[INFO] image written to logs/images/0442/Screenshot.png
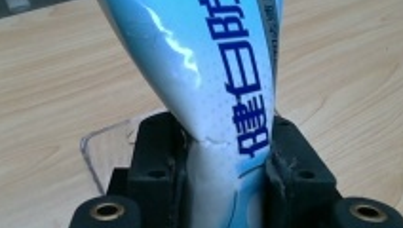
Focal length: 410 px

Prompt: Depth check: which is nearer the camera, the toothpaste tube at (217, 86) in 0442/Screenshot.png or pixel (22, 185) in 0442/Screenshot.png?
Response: The toothpaste tube at (217, 86) in 0442/Screenshot.png.

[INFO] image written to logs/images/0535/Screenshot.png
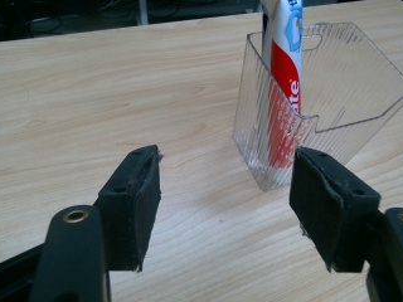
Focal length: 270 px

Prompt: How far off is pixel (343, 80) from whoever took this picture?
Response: 26.7 cm.

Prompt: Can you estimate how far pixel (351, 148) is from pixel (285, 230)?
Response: 9.6 cm.

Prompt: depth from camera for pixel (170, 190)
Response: 25.8 cm.

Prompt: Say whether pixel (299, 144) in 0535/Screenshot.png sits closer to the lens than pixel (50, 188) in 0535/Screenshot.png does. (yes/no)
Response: Yes.

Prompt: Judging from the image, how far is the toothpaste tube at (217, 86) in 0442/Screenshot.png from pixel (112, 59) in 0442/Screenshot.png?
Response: 33.3 cm.

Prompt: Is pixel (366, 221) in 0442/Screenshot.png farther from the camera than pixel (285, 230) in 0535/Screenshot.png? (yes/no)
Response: No.

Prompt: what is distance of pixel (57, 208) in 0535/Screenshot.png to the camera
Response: 23.8 cm.

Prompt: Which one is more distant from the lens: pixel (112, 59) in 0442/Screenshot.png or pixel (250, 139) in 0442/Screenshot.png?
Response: Pixel (112, 59) in 0442/Screenshot.png.

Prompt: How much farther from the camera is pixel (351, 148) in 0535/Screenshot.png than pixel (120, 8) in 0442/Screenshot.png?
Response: 16.8 cm.

